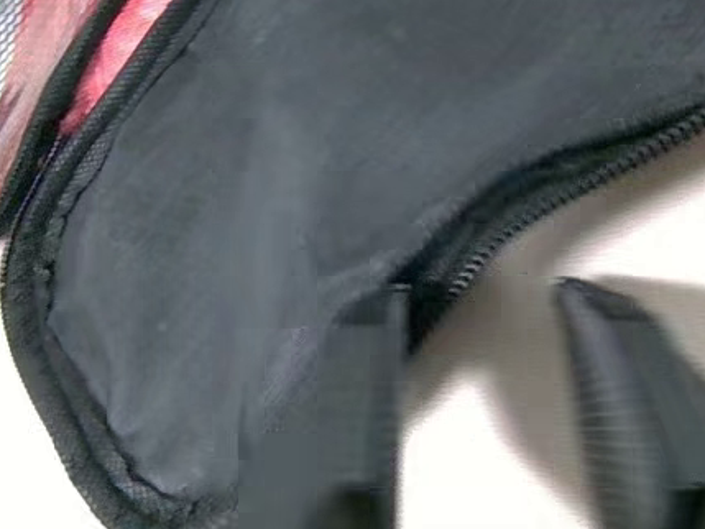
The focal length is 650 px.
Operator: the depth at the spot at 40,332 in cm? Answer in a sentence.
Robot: The spot at 40,332 appears at a camera distance of 16.6 cm.
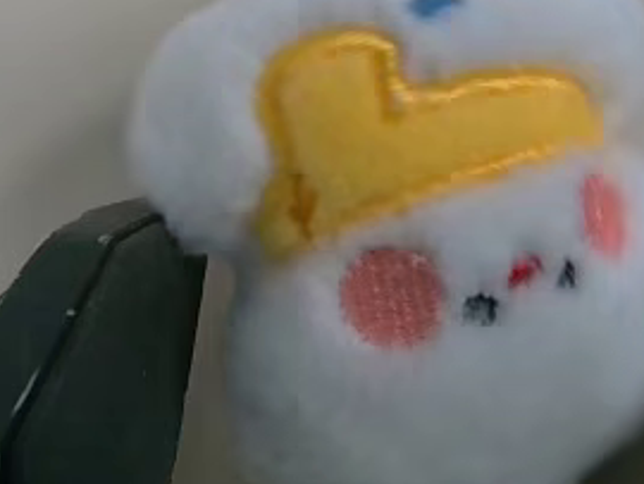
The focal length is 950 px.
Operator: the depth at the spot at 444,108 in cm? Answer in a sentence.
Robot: The spot at 444,108 appears at a camera distance of 9.1 cm.
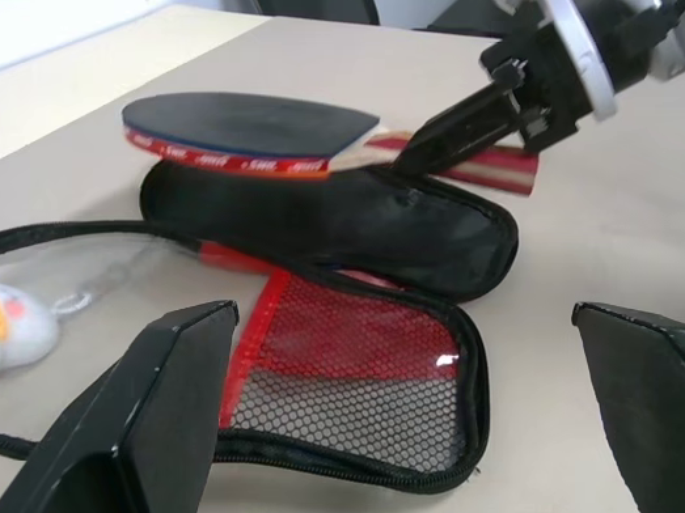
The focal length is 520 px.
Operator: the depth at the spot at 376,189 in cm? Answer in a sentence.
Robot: The spot at 376,189 appears at a camera distance of 33.5 cm.
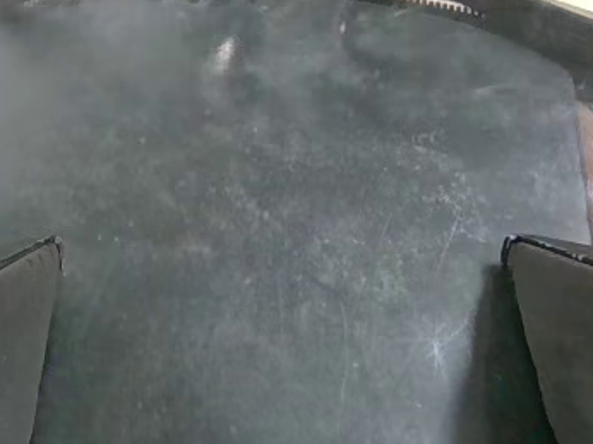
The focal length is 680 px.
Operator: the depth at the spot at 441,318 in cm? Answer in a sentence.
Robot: The spot at 441,318 appears at a camera distance of 10.6 cm.
